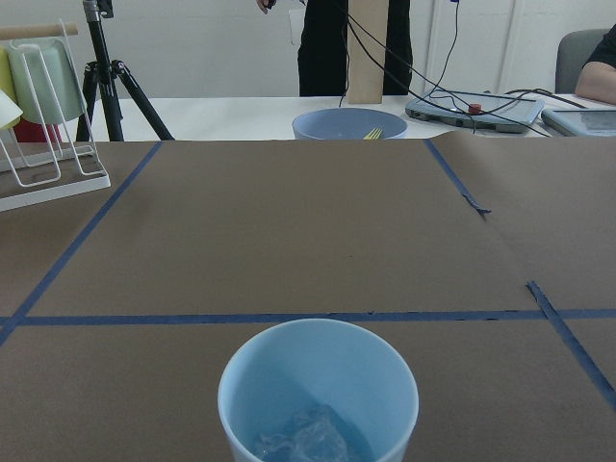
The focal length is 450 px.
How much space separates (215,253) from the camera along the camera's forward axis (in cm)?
40.9

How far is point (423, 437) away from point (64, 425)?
0.204 metres

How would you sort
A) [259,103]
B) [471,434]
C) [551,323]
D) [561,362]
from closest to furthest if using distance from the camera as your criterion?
[471,434]
[561,362]
[551,323]
[259,103]

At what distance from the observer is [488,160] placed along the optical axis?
1.965 feet

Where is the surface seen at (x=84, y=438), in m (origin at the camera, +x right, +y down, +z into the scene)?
(-0.126, 0.115, 0.250)

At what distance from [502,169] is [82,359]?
50.9 centimetres

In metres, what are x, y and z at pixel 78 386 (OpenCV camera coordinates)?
(-0.145, 0.096, 0.281)

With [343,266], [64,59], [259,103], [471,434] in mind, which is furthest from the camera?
[259,103]

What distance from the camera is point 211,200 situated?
0.501 meters

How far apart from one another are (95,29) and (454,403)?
788mm

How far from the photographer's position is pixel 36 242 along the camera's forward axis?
429mm

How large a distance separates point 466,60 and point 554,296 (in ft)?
7.893

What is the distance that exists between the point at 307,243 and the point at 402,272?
9.5 centimetres

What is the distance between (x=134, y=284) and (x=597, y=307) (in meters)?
0.366

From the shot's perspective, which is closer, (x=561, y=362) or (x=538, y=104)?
(x=561, y=362)

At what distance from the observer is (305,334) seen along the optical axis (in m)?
0.204

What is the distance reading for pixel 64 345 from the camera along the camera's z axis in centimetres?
31.2

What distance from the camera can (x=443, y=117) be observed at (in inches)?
42.48

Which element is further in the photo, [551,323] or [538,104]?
[538,104]

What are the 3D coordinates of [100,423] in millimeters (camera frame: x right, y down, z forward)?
(-120, 110, 258)

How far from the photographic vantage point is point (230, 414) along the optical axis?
0.181m

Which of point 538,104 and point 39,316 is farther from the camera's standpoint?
point 538,104

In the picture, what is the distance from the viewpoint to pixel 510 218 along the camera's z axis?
18.16 inches
